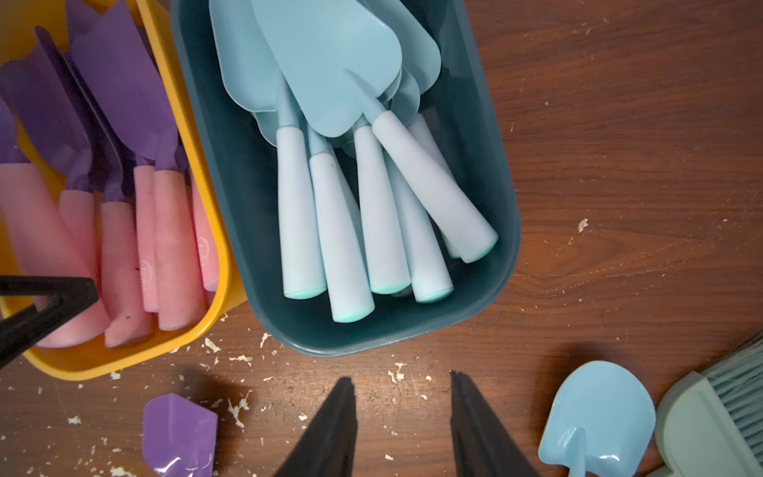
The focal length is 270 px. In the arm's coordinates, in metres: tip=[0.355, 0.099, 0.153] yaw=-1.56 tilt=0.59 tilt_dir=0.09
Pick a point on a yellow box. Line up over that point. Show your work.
Yellow box: at (86, 361)
Spot straight below the gripper: (393, 345)
Gap right in the image ≈ -0.207 m
Gap up in the image ≈ -0.017 m
Image right, in the arm's axes = (cos(yaw), sin(yaw)) = (cos(-1.56), sin(-1.56)) = (0.011, -1.000)
Image up, in the arm's axes = (-sin(yaw), cos(yaw)) = (1.000, 0.011)
Move = gap right × image right + gap up × image up = -0.207 × (0.011, -1.000) + (-0.017) × (1.000, 0.011) = (-0.019, 0.207) m
Target = tip + move = (0.355, 0.099) + (-0.019, 0.207) = (0.336, 0.306) m
Distance to move = √((-0.019)² + 0.207²) = 0.208 m
Lined up before moving (within 0.02 m)? 0.208 ≥ 0.02, so no
